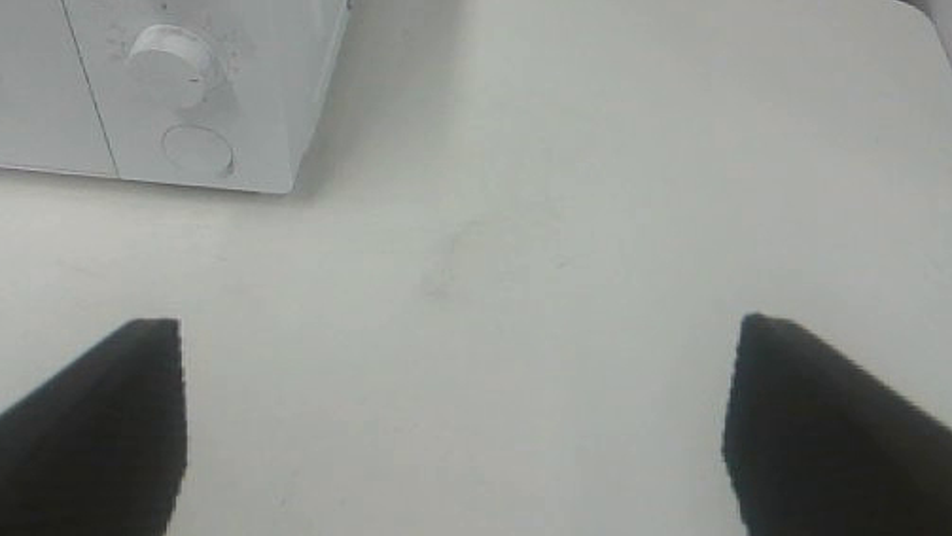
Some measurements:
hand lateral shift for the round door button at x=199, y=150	11.8 centimetres left
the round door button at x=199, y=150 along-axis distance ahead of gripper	33.4 centimetres
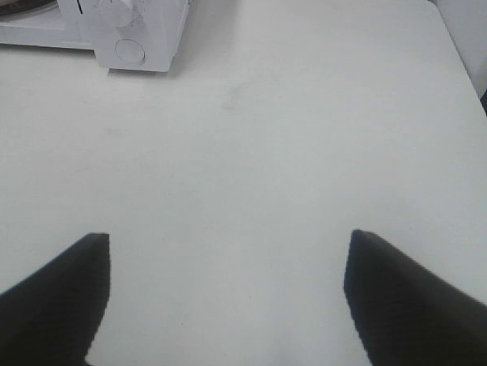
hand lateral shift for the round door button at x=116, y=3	10.8 centimetres left
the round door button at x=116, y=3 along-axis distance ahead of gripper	35.0 centimetres
